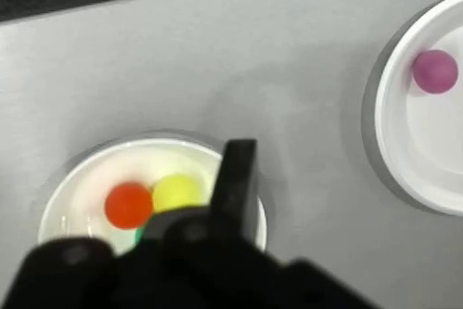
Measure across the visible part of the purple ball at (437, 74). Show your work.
Physical size ≈ 4.1 cm
Opposite edges: (418, 55), (451, 88)
Size in pixels = √((451 - 418)² + (88 - 55)²) = 47 px
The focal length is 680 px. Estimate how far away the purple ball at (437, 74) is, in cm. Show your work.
Depth = focal length · physical size / size in pixels = 680 · 4.1 / 47 = 59.3 cm
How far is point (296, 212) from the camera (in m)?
0.642
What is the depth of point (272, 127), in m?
0.610
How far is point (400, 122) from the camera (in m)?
0.627
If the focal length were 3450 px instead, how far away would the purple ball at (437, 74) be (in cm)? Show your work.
Depth = focal length · physical size / size in pixels = 3450 · 4.1 / 47 = 301.0 cm
